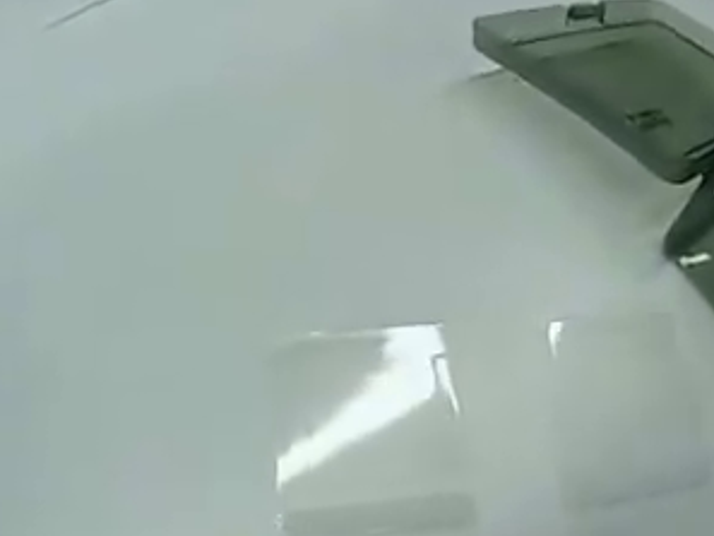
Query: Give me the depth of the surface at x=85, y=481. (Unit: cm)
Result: 12.7 centimetres.
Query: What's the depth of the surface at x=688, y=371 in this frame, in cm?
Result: 14.3 centimetres.
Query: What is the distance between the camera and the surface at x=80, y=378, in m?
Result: 0.146 metres.
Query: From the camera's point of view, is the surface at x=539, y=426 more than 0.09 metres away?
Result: Yes.
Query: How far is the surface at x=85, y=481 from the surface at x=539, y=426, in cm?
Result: 13.8 centimetres.
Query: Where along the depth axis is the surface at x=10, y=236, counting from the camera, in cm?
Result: 18.4 centimetres.
